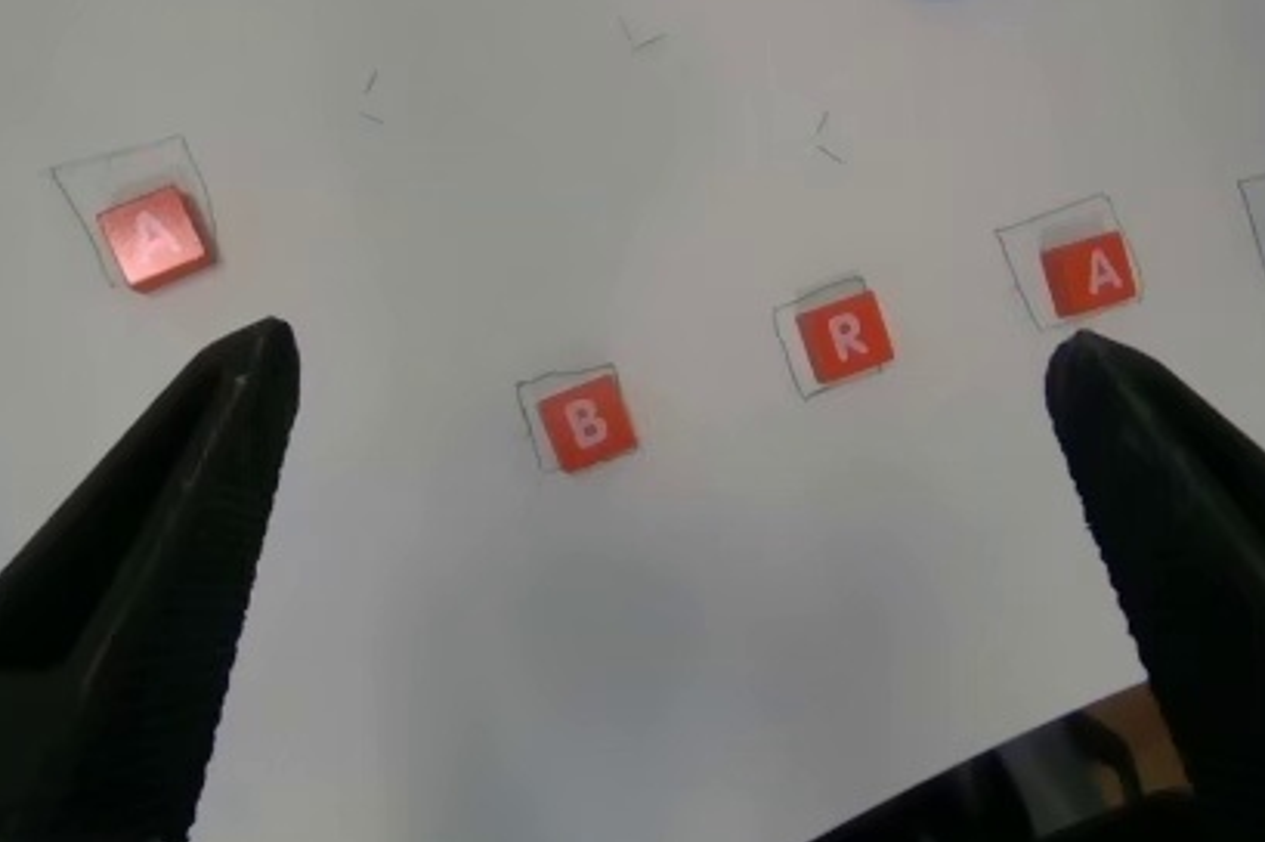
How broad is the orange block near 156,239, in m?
0.031 meters
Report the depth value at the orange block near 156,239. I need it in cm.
35.9 centimeters
